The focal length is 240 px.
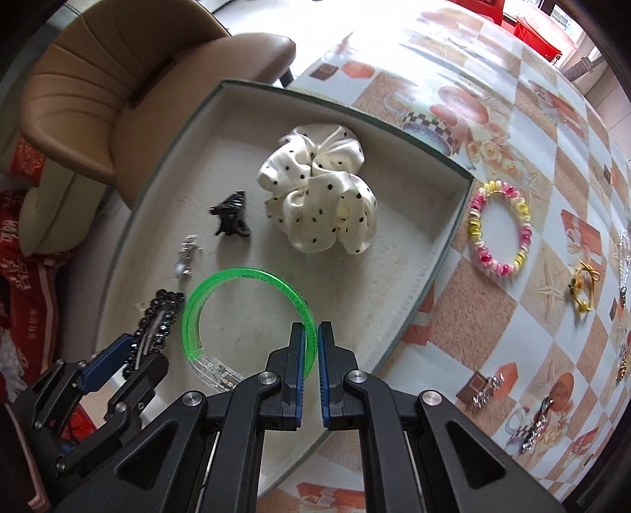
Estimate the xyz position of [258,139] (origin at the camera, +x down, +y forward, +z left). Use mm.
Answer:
(-105, 173, 41)

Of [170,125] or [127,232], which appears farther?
[170,125]

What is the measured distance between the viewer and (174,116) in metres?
0.349

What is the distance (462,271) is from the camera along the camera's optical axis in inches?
5.78

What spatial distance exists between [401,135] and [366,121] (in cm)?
2.4

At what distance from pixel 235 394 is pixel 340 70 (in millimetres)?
255

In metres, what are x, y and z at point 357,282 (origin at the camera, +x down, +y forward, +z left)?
(0.008, 0.155, -0.031)

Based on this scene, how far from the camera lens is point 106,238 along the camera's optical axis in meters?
0.934

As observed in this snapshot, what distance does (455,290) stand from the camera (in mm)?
147

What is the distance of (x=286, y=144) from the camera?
0.131 meters

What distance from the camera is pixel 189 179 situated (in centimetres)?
18.3

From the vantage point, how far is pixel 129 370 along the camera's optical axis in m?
0.122

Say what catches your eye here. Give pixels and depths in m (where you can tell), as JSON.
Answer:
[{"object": "silver earring", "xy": [185, 257], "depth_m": 0.171}, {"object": "checkered tablecloth", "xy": [532, 158]}, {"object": "white polka-dot scrunchie", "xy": [319, 201], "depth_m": 0.121}, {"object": "pink-yellow bracelet", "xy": [498, 233]}, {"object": "green bangle", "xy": [245, 312]}]

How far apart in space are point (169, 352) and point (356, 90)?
28.0 cm

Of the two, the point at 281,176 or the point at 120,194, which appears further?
the point at 120,194

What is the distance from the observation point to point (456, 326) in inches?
5.71

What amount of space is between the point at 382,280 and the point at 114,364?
0.195m

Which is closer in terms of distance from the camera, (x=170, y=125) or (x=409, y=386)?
(x=409, y=386)
